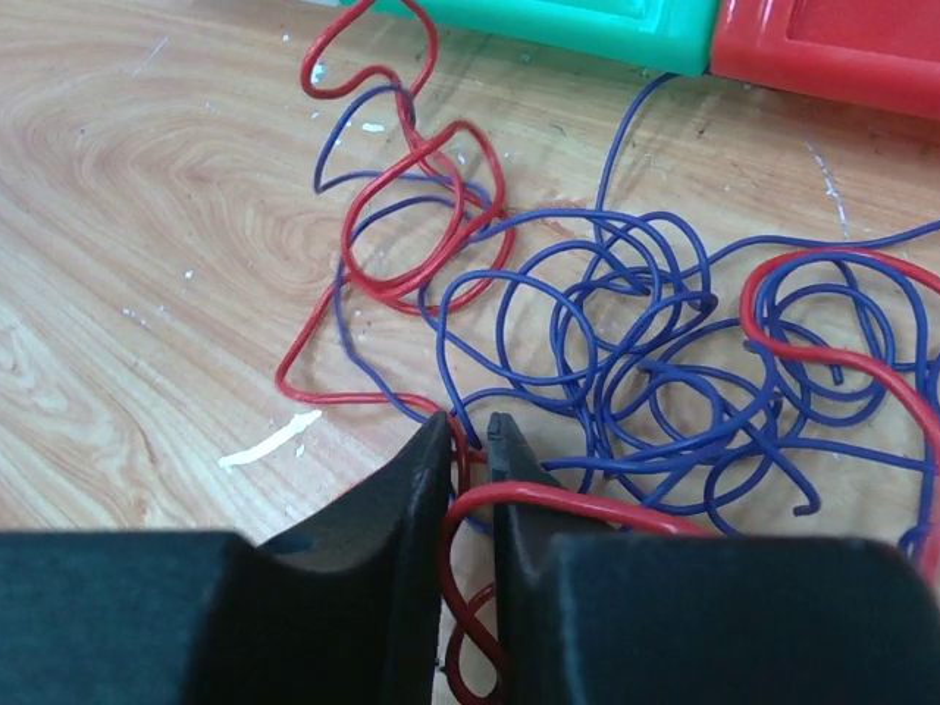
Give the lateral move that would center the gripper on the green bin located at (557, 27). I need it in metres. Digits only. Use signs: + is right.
0.021
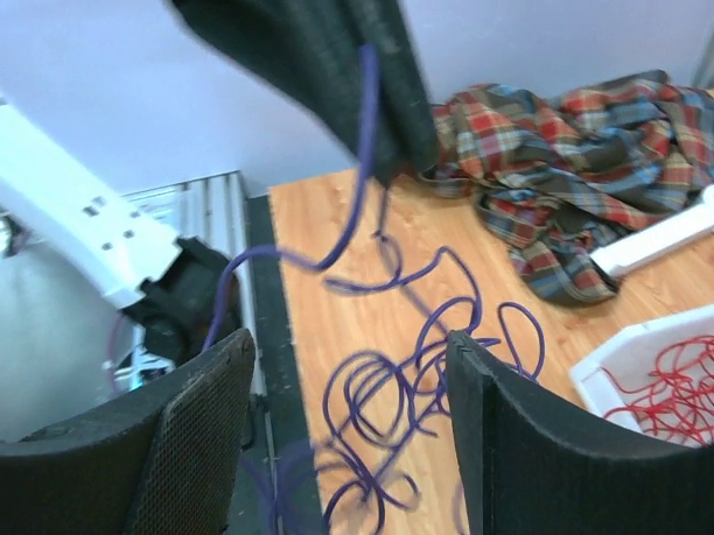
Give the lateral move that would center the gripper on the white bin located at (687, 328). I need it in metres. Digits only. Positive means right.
0.266
